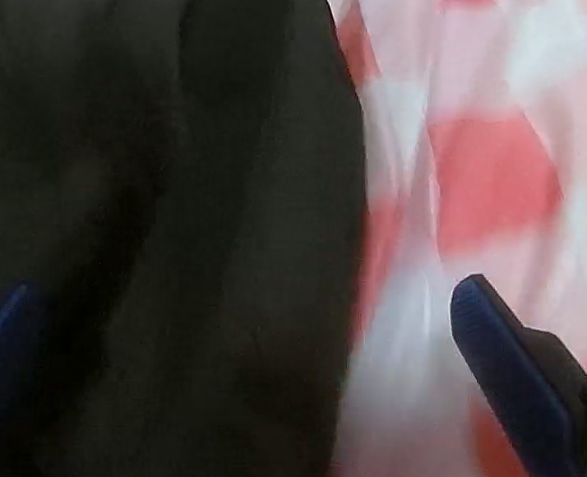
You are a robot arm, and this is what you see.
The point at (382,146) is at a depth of 21.0 cm.
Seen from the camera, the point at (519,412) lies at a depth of 8.8 cm.
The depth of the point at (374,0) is 24.6 cm.
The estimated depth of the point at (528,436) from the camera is 8.3 cm.
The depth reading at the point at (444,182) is 19.4 cm.
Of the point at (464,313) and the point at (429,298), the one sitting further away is the point at (429,298).
